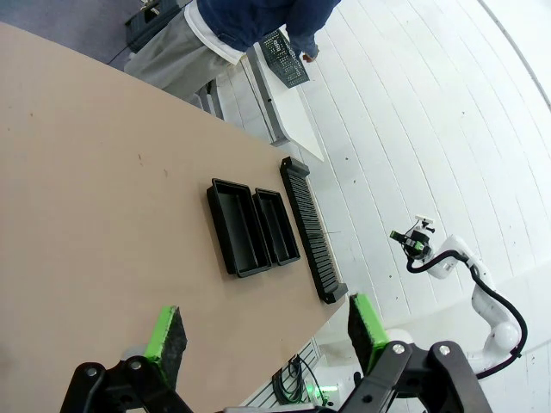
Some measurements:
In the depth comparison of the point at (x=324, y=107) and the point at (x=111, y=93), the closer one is the point at (x=111, y=93).
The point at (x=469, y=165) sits one thousand six hundred seventy-eight millimetres from the camera.
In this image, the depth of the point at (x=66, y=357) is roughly two hundred forty-two millimetres.
